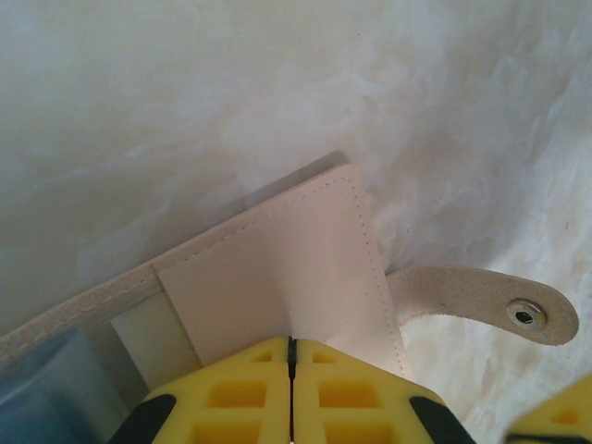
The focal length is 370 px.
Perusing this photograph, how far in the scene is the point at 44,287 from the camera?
0.066 meters

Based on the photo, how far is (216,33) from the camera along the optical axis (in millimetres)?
76

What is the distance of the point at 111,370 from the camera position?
0.074 meters

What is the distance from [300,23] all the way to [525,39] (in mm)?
113

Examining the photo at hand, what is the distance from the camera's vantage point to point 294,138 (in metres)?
0.091

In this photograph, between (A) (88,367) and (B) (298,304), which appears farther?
(B) (298,304)

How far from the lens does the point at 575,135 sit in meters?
0.187

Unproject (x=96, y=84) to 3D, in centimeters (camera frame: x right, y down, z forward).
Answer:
(-3.5, -2.6, 6.6)

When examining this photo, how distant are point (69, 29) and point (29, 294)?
0.047 meters

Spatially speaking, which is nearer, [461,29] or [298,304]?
[298,304]

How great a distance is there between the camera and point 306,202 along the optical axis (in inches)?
3.68

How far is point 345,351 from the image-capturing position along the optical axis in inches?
4.25

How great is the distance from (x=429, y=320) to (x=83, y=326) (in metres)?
0.116

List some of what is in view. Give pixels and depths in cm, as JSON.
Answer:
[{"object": "card holder", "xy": [296, 268], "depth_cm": 9.4}]

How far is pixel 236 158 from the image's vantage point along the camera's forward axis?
0.083 metres

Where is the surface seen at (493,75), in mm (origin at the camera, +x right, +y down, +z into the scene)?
(77, -57, 136)

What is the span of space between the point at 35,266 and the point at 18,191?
14 millimetres

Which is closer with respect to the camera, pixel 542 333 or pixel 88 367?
pixel 88 367
